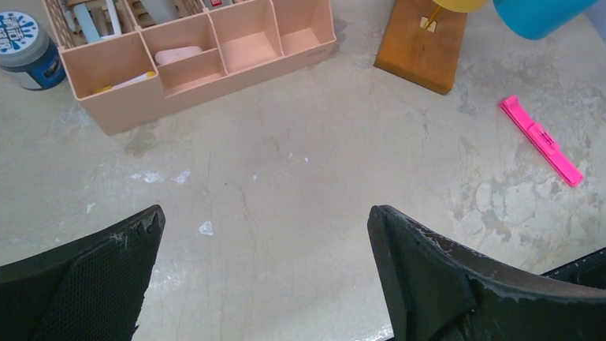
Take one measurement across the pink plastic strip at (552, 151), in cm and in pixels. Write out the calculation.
Physical size ≈ 15.9 cm
Opposite edges: (506, 99), (579, 182)
Size in pixels = √((579 − 506)² + (182 − 99)²) = 111 px
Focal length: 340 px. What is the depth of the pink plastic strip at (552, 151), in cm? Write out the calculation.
Distance = focal length × physical size / size in pixels = 340 × 15.9 / 111 = 48.7 cm
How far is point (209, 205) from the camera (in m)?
0.406
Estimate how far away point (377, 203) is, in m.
0.441
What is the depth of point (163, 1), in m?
0.380
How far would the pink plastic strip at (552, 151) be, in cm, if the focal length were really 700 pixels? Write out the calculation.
Distance = focal length × physical size / size in pixels = 700 × 15.9 / 111 = 100.3 cm
